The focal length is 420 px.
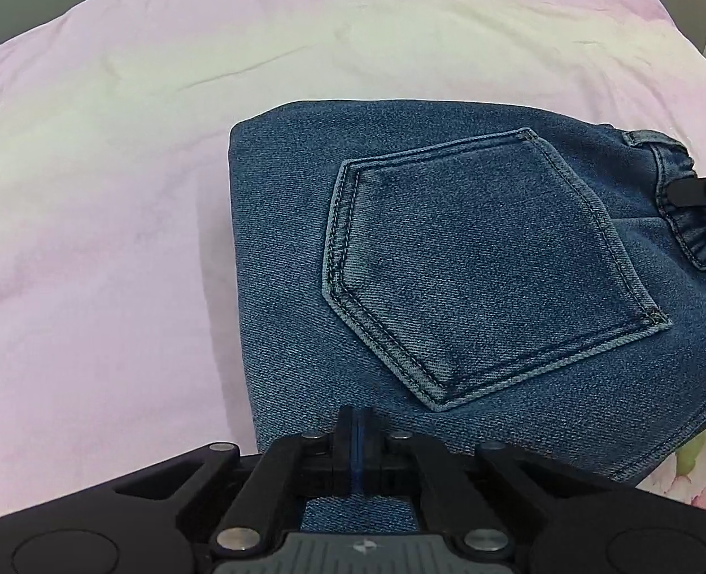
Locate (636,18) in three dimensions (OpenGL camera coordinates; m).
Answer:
(0.440, 0.439, -0.466)

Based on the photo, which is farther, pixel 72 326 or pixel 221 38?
pixel 221 38

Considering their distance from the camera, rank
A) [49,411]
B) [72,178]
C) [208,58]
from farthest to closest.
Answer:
[208,58] → [72,178] → [49,411]

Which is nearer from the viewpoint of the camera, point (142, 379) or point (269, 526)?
point (269, 526)

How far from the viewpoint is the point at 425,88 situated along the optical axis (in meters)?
0.32

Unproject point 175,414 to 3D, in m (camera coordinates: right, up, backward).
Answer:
(-0.090, -0.063, -0.196)

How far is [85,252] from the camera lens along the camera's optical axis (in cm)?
24.2

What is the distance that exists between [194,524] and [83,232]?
0.836ft

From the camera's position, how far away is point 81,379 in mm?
200

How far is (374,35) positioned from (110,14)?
38.2 centimetres

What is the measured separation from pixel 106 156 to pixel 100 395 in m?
0.19

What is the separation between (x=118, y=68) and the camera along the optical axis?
356 mm

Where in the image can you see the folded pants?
(475,290)

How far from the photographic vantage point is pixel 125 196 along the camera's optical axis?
0.27 m

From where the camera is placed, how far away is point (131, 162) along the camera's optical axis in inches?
11.12

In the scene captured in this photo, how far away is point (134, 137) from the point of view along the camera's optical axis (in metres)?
0.30

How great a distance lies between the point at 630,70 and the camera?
1.194 feet

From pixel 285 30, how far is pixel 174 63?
0.12 meters
